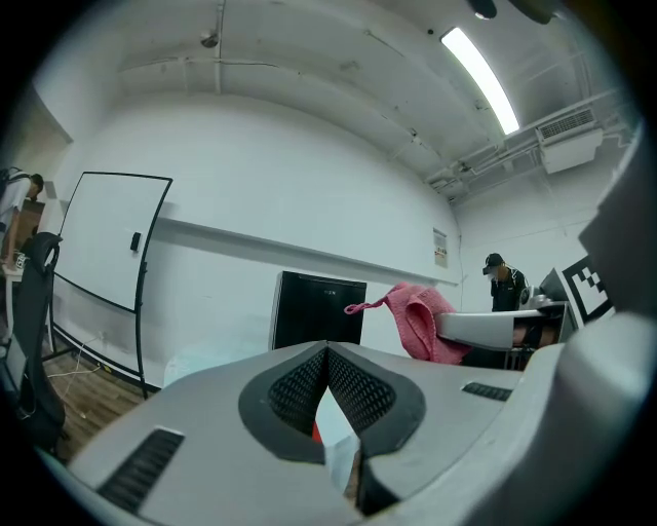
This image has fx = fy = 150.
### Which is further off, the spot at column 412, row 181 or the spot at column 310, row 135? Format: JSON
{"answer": "spot at column 412, row 181"}

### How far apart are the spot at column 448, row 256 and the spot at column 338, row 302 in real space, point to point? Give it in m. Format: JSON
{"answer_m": 2.32}

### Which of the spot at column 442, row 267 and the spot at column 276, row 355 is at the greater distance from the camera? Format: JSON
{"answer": "spot at column 442, row 267"}

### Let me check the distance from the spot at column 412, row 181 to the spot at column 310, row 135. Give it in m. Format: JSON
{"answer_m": 1.51}

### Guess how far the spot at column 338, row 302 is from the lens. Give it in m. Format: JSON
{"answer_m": 0.67}

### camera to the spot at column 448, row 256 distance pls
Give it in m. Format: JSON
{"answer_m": 2.06}

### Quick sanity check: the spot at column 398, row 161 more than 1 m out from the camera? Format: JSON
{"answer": true}

